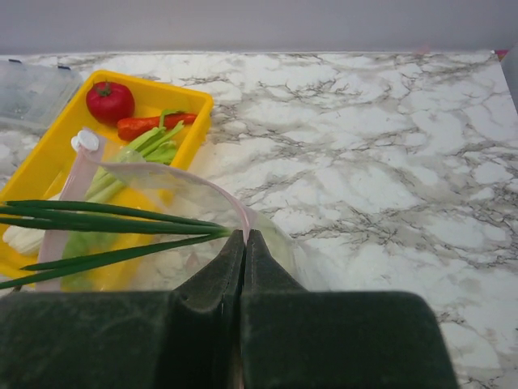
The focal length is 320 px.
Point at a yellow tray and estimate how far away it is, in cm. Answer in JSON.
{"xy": [40, 177], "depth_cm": 52.2}
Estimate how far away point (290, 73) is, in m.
0.631
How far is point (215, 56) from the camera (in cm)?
66.8
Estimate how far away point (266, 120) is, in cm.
58.3
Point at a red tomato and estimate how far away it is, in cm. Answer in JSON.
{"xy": [110, 101], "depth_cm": 54.5}
